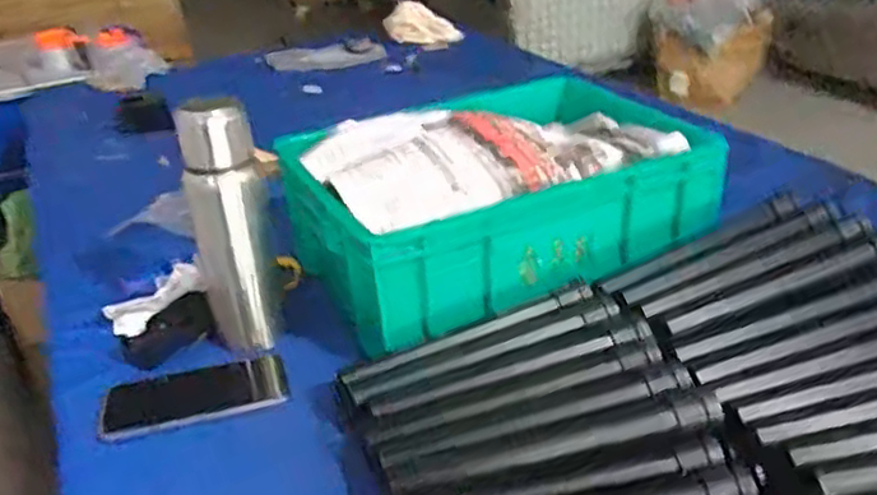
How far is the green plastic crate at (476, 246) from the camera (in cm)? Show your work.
Opposite edges: (295, 255), (728, 155)
Actual size across the view ≈ 47.7 cm
Apparent size = √((728 − 295)² + (255 − 155)²) = 444 px
Focal length ≈ 800 px
Distance = focal length × actual size / apparent size = 800 × 47.7 / 444 = 85.9 cm
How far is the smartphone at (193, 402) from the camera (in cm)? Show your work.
Opposite edges: (99, 417), (286, 374)
Actual size across the view ≈ 17.5 cm
Apparent size = √((286 − 99)² + (417 − 374)²) = 192 px
Distance = focal length × actual size / apparent size = 800 × 17.5 / 192 = 72.9 cm
